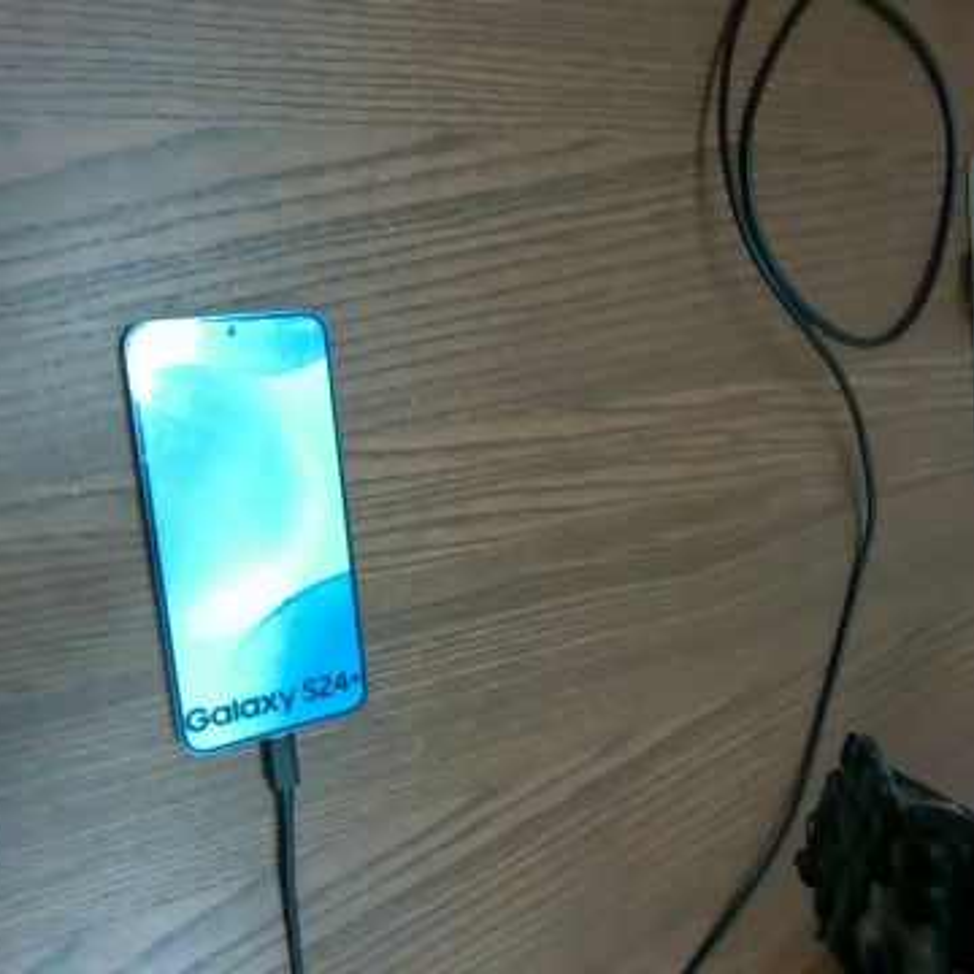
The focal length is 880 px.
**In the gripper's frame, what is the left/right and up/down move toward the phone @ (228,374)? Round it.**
Left 7 cm and down 3 cm.

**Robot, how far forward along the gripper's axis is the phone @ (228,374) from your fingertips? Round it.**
Roughly 23 cm.

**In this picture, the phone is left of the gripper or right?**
Left.

